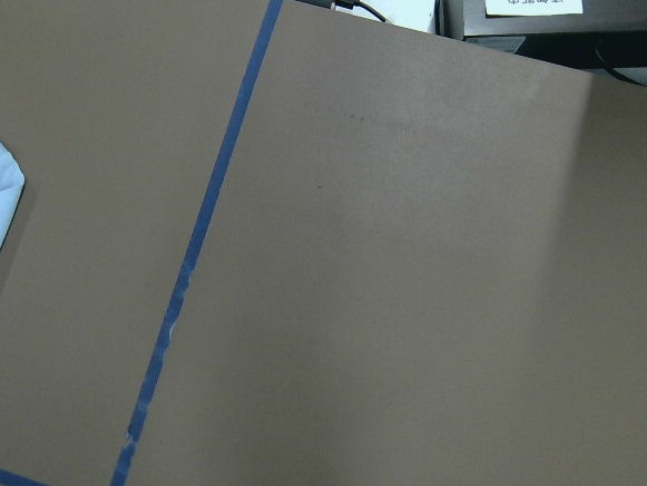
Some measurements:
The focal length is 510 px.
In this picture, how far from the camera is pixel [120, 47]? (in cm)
40.3
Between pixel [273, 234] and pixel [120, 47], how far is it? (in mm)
193
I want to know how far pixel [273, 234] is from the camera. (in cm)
38.1
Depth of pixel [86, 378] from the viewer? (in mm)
370
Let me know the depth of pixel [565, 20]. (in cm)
42.3
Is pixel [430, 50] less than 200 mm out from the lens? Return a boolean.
False
